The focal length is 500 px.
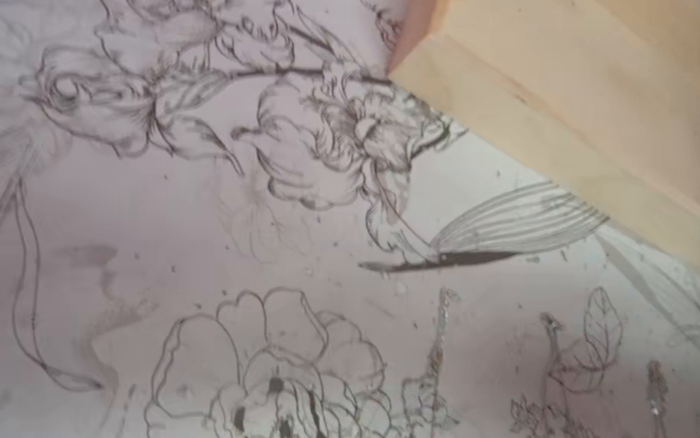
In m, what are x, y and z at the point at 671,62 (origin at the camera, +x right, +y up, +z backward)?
(0.229, 0.104, -0.389)

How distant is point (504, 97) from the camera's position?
26.2 cm

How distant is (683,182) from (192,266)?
1.085 feet

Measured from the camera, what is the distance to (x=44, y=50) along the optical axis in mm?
199

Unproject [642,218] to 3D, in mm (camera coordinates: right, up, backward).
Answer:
(170, -1, -312)

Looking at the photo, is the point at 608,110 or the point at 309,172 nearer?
the point at 309,172

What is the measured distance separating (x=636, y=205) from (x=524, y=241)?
0.240 feet

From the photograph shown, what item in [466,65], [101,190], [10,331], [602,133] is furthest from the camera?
[602,133]

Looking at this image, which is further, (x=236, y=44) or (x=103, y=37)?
(x=236, y=44)

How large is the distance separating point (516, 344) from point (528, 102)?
115 millimetres

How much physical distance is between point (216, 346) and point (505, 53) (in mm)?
234

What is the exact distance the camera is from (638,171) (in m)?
0.284

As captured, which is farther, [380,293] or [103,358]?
[380,293]

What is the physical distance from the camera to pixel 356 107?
0.260 m

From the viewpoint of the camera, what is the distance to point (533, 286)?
0.921 ft

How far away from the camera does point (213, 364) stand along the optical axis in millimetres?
196

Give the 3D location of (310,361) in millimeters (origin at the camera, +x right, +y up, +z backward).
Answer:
(-18, -58, -214)

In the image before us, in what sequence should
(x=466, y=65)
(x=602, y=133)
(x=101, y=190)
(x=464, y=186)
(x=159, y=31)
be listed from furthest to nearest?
(x=602, y=133) → (x=464, y=186) → (x=466, y=65) → (x=159, y=31) → (x=101, y=190)

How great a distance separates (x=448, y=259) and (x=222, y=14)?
0.157 m

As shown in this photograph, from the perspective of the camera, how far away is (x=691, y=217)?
29.8 cm

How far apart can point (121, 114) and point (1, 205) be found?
0.186 ft

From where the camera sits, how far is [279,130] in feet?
0.778

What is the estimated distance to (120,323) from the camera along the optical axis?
18.4cm
